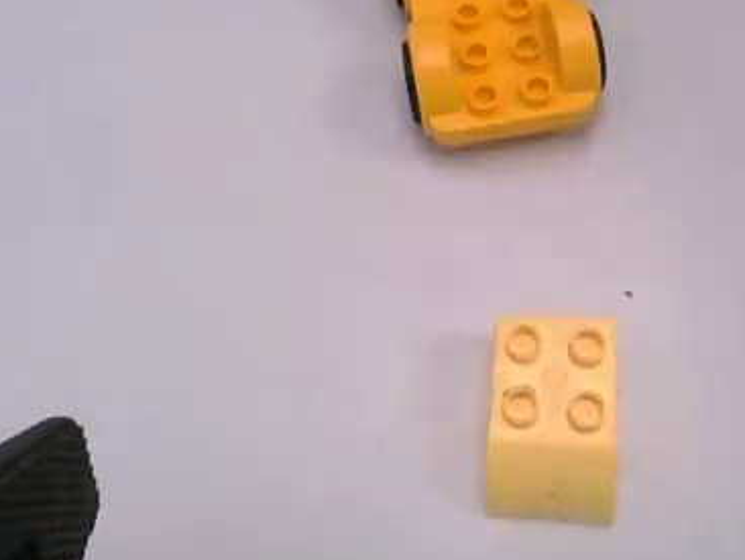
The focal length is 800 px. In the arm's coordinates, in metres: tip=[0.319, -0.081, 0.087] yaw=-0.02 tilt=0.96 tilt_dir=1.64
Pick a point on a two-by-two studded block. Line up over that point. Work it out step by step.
Two-by-two studded block: pixel (552, 455)
Going straight down, the gripper lands at: (536, 535)
Error right in the picture ≈ 0.007 m
Error up in the picture ≈ 0.016 m
Picture right, in the arm's axes = (cos(yaw), sin(yaw)) = (cos(-0.02), sin(-0.02)) = (1.000, -0.020)
Picture up, in the arm's axes = (-sin(yaw), cos(yaw)) = (0.020, 1.000)
Move = error right × picture right + error up × picture up = 0.007 × (1.000, -0.020) + 0.016 × (0.020, 1.000) = (0.007, 0.016) m
Target = tip + move = (0.319, -0.081) + (0.007, 0.016) = (0.326, -0.065) m
Length of the move = √(0.007² + 0.016²) = 0.017 m
Lined up before moving (within 0.02 m)? 0.017 < 0.02, so yes
